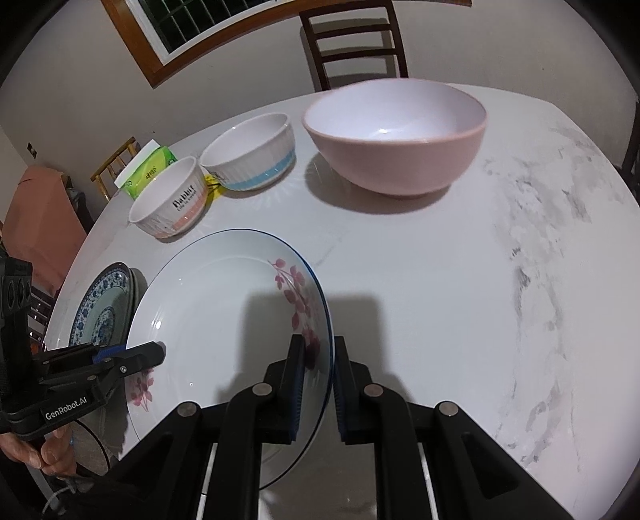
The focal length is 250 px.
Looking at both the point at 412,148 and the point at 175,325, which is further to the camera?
the point at 175,325

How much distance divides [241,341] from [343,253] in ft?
0.329

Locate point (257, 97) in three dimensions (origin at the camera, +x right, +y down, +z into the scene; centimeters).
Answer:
(-27.5, -83.9, 89.8)

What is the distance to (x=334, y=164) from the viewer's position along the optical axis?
0.557 feet

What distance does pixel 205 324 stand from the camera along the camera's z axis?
0.539 ft

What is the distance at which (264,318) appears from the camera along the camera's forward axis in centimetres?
15.0

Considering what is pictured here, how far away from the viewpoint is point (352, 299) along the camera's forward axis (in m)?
0.168

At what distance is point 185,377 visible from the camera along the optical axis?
5.86 inches

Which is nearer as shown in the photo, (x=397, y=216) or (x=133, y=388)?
(x=133, y=388)

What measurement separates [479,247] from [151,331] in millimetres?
266

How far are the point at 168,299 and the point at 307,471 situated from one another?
0.527 ft

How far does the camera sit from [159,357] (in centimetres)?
15.2

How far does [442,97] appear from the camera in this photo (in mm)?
165

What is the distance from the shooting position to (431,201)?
0.192 m

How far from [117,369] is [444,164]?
25.3 centimetres

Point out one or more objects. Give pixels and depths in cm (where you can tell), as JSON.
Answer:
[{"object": "pink bowl", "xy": [395, 135]}, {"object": "rabbit bowl", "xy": [172, 199], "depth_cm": 22.1}, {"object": "blue-patterned plate", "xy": [102, 308]}, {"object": "green tissue box", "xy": [147, 170], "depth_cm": 39.4}, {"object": "wooden chair", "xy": [360, 54]}, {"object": "blue-striped dog bowl", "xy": [251, 159], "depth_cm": 21.5}]

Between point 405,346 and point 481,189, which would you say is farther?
point 481,189

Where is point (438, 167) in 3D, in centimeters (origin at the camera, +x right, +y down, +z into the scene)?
(7.6, -6.9, 12.9)
